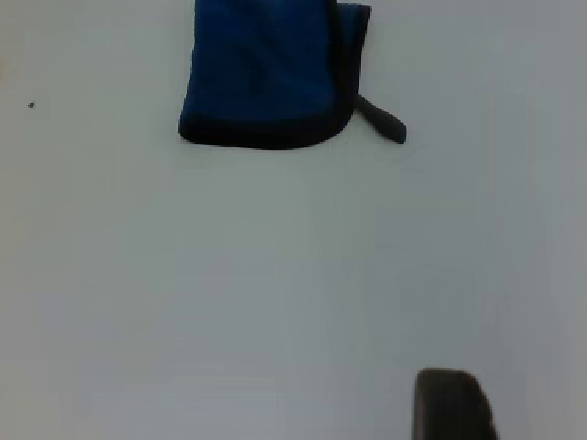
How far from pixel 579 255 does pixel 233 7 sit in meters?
0.26

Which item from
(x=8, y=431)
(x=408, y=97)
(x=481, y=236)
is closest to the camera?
(x=8, y=431)

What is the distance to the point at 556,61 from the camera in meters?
0.59

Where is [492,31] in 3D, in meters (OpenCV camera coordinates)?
(0.127, -0.121, 0.609)

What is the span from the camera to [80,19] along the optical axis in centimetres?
62.5

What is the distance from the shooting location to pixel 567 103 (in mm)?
578

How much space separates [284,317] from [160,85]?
18.0cm

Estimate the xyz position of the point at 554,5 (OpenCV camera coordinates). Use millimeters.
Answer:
(169, -140, 618)

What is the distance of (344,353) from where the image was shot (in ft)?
1.65

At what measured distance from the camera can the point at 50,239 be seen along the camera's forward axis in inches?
21.31

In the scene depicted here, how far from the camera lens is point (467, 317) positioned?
510mm

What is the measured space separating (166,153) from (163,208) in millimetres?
38

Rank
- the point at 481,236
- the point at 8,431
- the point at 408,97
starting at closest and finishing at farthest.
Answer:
the point at 8,431 < the point at 481,236 < the point at 408,97

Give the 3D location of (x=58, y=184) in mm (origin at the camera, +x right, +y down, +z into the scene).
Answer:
(-139, -21, 560)

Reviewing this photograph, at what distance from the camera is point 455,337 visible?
1.655 feet

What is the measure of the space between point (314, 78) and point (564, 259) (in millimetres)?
180

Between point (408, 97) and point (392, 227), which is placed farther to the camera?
point (408, 97)

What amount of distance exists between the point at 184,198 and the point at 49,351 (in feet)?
0.38

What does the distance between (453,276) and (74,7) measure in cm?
31.2

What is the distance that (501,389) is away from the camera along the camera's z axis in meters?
0.49

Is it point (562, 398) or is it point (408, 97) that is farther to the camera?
point (408, 97)

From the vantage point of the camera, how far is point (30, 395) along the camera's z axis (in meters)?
0.49

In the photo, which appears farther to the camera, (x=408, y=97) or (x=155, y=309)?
(x=408, y=97)
